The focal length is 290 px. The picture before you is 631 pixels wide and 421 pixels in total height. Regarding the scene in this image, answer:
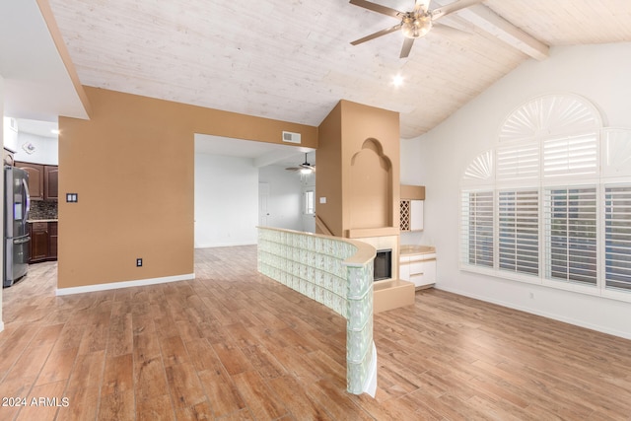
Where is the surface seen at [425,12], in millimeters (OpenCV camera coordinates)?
(1042, -1878, 2711)

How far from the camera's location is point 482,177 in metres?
5.00

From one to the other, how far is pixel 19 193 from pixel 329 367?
5.84m

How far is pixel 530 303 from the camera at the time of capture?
14.2 feet

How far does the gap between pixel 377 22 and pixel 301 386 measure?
4.01 metres

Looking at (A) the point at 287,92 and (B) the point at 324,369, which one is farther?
(A) the point at 287,92

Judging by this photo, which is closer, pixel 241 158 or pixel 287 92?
pixel 287 92

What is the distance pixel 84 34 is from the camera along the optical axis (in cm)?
337

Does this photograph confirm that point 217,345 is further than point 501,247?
No

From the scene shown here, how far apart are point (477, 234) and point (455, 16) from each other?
3454mm

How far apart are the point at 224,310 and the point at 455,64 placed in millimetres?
4867

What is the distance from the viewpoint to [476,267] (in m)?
5.08

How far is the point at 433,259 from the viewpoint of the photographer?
5.77m

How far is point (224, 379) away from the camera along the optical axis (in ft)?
7.11

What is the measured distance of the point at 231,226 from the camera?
9.99m

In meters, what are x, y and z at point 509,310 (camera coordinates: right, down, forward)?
(3.01, 1.55, 4.45)

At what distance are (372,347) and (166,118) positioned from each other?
4.58 m

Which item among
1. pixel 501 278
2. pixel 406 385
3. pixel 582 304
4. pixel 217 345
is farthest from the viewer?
pixel 501 278

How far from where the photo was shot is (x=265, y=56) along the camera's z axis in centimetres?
395

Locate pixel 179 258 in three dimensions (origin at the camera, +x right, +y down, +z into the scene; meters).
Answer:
(-2.31, 0.82, 4.88)

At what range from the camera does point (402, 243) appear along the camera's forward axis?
6.33 metres

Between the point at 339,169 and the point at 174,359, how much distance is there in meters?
3.64

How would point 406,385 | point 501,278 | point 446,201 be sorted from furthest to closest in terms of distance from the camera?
point 446,201 → point 501,278 → point 406,385
